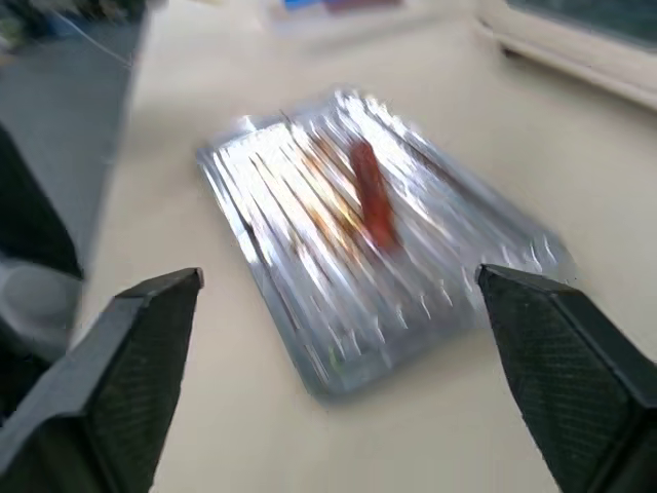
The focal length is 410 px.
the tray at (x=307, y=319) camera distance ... 0.199 m
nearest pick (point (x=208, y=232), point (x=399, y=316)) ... Point (x=399, y=316)
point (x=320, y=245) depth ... 0.237 m
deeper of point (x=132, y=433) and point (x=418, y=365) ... Point (x=418, y=365)
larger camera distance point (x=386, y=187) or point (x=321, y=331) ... Point (x=386, y=187)
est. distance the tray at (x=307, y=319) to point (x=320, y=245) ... 0.053 m
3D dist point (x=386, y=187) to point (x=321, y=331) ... 0.110 m
